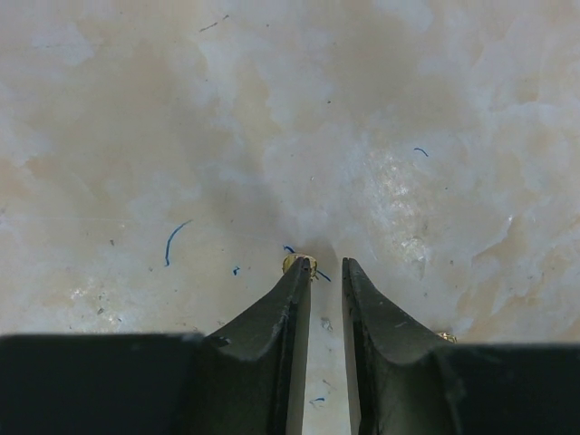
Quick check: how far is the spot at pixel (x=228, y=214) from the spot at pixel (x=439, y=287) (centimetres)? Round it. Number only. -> 10
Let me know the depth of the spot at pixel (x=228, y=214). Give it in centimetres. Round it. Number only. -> 16
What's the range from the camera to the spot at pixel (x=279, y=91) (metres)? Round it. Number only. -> 0.15
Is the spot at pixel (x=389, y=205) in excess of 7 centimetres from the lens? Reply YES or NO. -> YES
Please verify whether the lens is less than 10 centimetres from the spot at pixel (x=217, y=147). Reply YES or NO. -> NO
